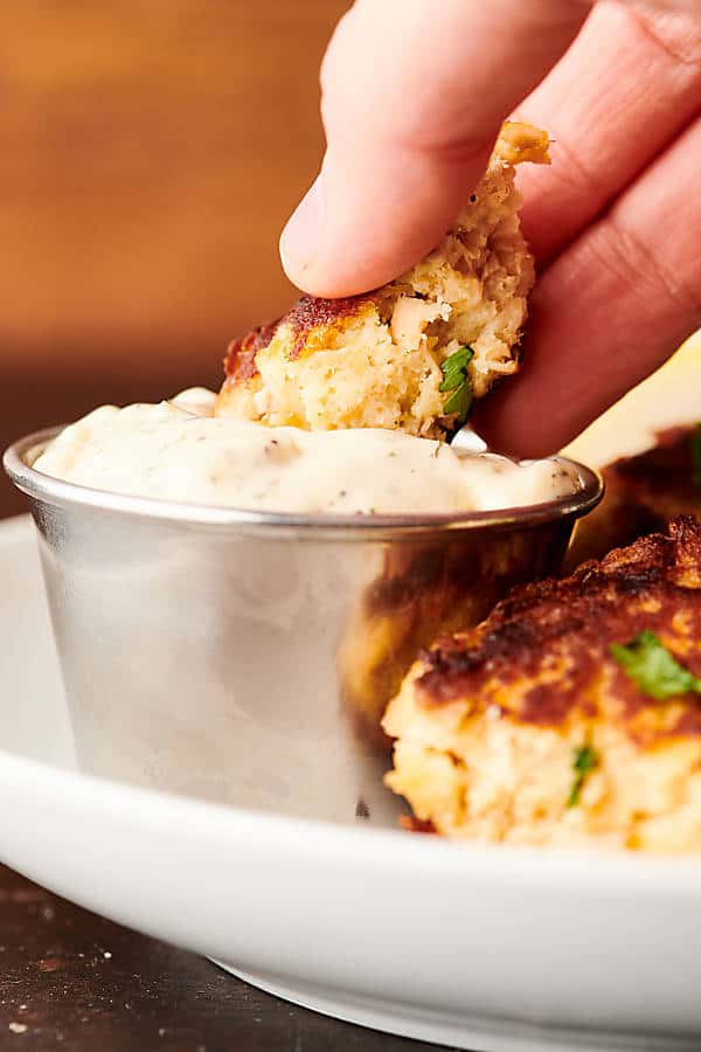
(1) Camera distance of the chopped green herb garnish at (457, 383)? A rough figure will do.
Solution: About 23 cm from the camera.
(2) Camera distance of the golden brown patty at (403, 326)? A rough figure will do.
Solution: About 23 cm from the camera.
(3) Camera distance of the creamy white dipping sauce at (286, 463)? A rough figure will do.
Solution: About 21 cm from the camera.
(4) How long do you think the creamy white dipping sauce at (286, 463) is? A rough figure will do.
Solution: I'd guess 5 cm.
